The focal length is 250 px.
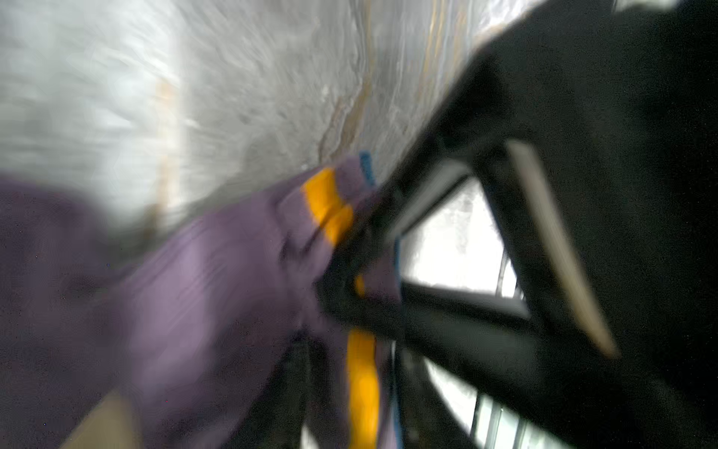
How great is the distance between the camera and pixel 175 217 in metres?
0.083

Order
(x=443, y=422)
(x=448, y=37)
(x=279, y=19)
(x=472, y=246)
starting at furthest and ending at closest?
(x=472, y=246) → (x=448, y=37) → (x=279, y=19) → (x=443, y=422)

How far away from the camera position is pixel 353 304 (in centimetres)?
7.7

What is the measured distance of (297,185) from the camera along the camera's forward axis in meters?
0.089

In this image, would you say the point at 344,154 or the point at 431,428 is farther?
the point at 344,154

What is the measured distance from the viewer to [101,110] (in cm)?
7.2

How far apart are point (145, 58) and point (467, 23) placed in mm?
120

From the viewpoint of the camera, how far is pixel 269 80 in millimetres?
85

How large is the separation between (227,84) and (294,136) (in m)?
0.025

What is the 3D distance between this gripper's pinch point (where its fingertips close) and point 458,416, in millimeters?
115

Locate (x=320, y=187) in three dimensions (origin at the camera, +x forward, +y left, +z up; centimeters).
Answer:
(8.9, 1.1, 0.8)

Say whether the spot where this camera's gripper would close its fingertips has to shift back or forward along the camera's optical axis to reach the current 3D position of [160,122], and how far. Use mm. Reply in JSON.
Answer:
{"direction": "back", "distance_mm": 17}

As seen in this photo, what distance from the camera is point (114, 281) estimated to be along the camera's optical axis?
0.075 metres

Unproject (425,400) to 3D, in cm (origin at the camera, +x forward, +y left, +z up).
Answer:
(6.8, -2.0, -4.8)

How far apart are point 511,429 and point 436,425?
0.177 m

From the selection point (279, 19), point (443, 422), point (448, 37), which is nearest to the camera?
point (443, 422)

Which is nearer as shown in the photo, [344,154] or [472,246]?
[344,154]

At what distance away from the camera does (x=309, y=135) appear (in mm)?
93

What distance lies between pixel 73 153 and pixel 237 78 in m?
0.050

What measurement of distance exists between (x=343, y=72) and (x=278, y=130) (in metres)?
0.032

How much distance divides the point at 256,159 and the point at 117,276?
53 millimetres

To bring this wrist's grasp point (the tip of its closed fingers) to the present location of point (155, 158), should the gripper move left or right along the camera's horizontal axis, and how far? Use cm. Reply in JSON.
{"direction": "left", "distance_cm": 6.1}

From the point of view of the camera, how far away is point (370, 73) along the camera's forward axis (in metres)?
0.097

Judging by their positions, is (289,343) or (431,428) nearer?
(431,428)

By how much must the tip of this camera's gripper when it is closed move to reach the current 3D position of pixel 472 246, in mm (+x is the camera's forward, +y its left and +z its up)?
(40, -65, 33)

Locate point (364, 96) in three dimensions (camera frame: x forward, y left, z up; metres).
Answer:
(0.098, -0.005, 0.042)

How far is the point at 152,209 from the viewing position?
0.080m
